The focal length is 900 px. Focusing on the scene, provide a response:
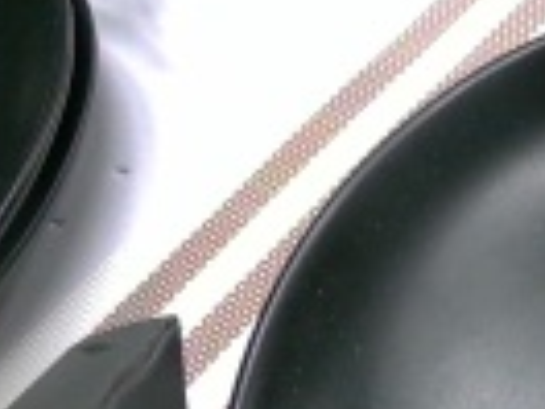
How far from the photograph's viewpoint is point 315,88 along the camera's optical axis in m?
0.256

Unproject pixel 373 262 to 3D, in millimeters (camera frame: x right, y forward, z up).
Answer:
(21, 187, -12)

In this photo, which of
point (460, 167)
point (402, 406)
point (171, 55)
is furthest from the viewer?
point (171, 55)

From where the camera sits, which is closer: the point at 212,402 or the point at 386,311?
the point at 386,311

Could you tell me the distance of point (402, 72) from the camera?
0.814 ft

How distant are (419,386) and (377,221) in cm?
3.6

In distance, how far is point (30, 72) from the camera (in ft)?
0.827

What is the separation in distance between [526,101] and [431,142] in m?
0.024

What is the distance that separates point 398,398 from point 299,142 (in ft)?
0.296

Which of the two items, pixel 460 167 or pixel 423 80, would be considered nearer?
pixel 460 167

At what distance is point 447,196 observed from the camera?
19.4cm

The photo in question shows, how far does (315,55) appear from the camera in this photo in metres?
0.264

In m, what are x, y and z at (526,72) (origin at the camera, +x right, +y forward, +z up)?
(0.057, 0.198, 0.029)

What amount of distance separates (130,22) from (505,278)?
16.7 centimetres

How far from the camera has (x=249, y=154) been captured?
0.816ft

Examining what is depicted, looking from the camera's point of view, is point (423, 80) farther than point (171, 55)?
No

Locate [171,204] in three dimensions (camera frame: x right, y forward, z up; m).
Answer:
(-0.026, 0.248, -0.001)

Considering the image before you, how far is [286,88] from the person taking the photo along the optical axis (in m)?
0.260

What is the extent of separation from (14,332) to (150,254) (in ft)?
0.130

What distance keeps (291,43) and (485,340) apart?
0.406 ft

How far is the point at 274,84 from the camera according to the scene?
0.263 meters

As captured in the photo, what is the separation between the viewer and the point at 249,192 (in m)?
0.241

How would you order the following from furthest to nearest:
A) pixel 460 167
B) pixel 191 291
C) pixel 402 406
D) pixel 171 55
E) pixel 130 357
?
pixel 171 55 > pixel 191 291 > pixel 460 167 > pixel 402 406 > pixel 130 357
